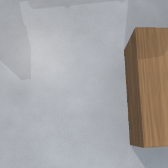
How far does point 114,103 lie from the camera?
21.8 cm

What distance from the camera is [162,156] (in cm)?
20.9

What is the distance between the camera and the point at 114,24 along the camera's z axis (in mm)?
233

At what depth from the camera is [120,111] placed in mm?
217
